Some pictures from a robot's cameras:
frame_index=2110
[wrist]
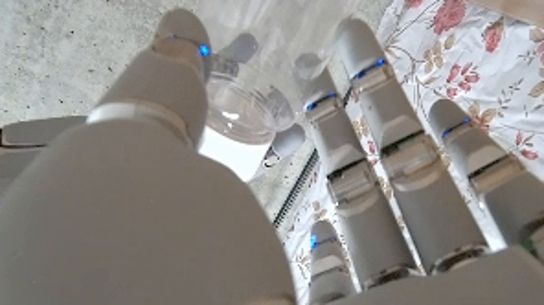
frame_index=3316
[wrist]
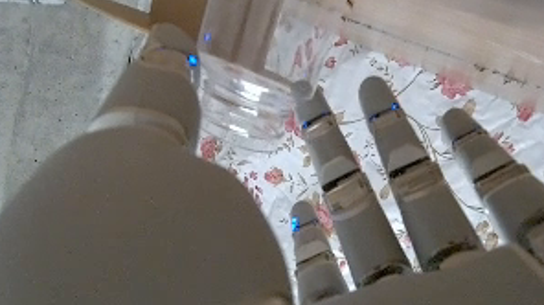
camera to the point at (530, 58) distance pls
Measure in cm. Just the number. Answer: 22.5
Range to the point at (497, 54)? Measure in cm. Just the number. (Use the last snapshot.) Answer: 25.7
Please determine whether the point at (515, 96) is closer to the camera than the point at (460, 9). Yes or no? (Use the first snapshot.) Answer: Yes.
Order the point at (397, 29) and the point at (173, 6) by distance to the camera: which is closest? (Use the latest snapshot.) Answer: point at (173, 6)
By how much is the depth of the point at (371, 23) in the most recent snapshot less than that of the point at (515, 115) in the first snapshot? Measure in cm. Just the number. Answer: 19.6
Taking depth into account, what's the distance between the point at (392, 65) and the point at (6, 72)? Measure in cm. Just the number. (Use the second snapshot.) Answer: 78.9
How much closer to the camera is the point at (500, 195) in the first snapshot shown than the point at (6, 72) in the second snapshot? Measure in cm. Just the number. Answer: 81.7
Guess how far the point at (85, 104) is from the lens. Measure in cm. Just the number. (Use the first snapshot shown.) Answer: 76.4
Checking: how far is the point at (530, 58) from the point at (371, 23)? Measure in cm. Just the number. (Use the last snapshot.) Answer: 16.2
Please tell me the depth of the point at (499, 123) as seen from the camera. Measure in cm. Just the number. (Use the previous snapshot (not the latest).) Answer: 58.0
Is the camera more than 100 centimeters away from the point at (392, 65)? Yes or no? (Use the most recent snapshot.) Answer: No.
